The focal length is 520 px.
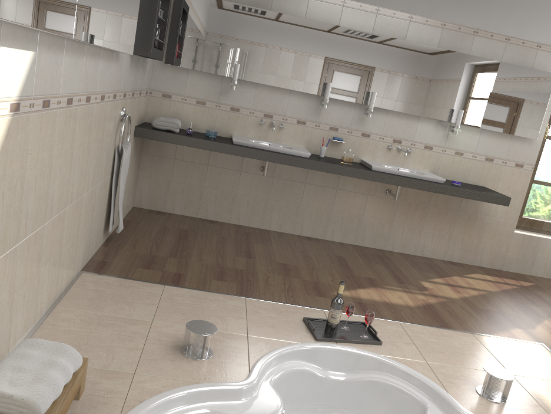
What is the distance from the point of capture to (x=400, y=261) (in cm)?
476

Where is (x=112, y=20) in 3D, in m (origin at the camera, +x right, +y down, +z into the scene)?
(-0.79, -0.90, 2.51)

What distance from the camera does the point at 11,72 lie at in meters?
1.68

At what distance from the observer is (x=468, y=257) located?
16.8 ft

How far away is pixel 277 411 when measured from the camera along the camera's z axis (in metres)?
2.23

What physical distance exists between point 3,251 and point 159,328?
964 mm

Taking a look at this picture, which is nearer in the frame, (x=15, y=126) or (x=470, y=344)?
(x=15, y=126)

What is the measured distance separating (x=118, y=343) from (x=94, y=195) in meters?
1.08

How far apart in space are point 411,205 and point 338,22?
1.80m

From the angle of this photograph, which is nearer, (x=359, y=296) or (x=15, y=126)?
(x=15, y=126)

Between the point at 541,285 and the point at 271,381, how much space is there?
3.55 meters

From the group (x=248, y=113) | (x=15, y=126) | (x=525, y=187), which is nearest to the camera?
(x=15, y=126)

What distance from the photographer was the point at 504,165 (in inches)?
195

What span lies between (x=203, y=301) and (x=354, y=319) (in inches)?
37.2

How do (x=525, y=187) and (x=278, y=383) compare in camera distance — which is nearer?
(x=278, y=383)

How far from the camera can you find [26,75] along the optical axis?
180 centimetres

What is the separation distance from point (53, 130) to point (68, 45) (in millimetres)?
364

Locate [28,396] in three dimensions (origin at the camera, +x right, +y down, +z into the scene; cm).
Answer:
(-75, 58, 159)

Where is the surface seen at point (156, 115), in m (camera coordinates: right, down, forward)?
(-1.05, -0.80, 4.60)

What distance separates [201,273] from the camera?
11.4 feet

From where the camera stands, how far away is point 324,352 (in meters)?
2.77

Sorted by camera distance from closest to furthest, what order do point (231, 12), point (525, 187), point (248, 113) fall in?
point (231, 12)
point (248, 113)
point (525, 187)

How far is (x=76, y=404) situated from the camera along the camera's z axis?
6.34ft
